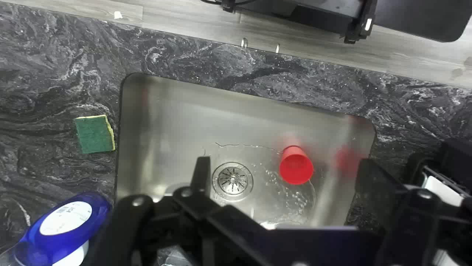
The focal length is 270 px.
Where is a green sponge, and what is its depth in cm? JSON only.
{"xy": [95, 135], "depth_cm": 57.9}
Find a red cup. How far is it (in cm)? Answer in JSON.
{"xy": [296, 170], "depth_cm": 63.4}
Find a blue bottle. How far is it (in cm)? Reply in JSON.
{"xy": [64, 223], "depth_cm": 51.9}
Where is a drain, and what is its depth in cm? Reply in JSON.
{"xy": [233, 180], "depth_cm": 74.7}
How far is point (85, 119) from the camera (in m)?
0.575
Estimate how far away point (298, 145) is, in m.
0.693
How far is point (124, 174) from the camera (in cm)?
66.2
